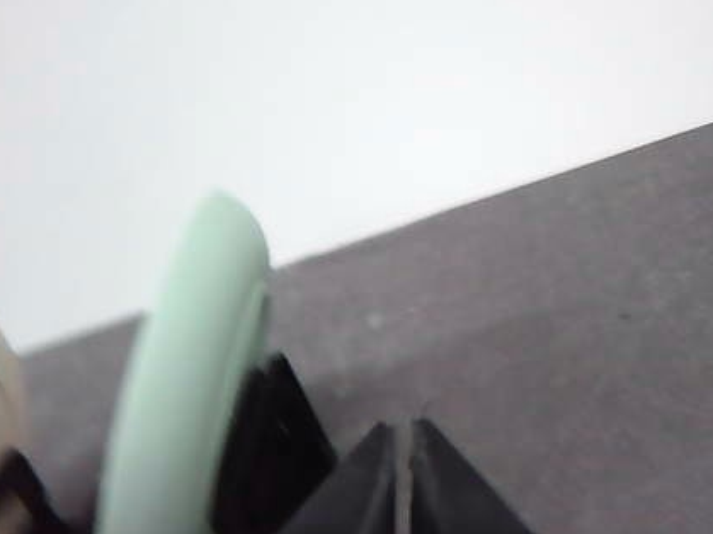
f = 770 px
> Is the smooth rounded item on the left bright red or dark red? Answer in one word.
Green
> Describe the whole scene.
A tilted, blurry close-up shows a dull grey-brown surface with a bright, plain white area above it. On the left, a pale green item with a rounded end stands beside black parts that look like a gripper, with a bit of something cream-coloured at the left edge. More dark gripper-like parts poke up from the bottom centre.
> Check whether the distance from the camera to the point at pixel (x=181, y=419) exceeds 0.5 m.
No
> Of point (x=701, y=388) and point (x=130, y=203), which one is farther from the camera?
Point (x=130, y=203)
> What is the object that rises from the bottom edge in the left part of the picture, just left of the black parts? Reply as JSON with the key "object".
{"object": "smooth, rounded-edged item seen nearly edge-on, exact identity unclear"}
